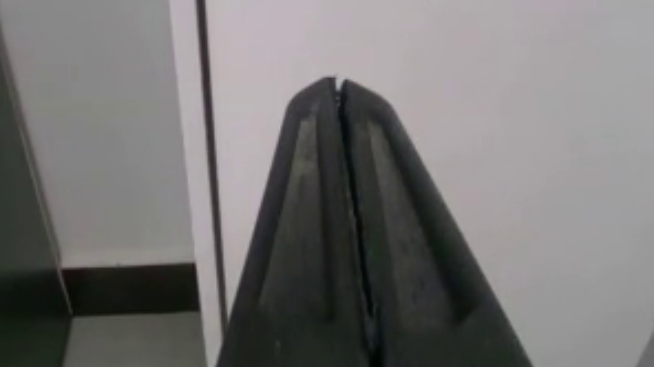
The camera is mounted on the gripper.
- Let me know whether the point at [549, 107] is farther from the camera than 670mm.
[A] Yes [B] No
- B
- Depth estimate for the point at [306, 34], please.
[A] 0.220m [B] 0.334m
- B
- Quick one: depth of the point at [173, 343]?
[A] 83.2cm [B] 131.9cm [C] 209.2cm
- A
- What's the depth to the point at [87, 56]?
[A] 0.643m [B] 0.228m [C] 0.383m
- A
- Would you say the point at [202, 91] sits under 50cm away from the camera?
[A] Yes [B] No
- A
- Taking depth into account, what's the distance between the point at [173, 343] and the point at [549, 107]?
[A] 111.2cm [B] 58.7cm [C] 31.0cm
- B
